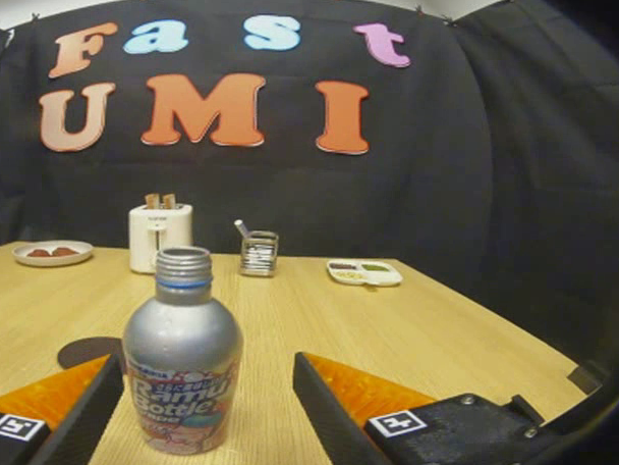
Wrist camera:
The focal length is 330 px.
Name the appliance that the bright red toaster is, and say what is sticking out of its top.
The toaster is white, not bright red, and it has what look like slices of bread sticking out of its top.
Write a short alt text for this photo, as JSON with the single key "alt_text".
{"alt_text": "A silver bottle between two gripper fingers on a wooden table, with a toaster and dishes behind it and colorful letters on a black backdrop."}
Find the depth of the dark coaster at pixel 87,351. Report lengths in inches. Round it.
10
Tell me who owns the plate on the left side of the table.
I can't tell from the photo who owns the plate.
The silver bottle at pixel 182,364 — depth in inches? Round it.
5
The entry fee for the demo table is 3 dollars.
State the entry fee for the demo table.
3 dollars
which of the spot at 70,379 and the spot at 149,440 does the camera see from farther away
spot at 149,440
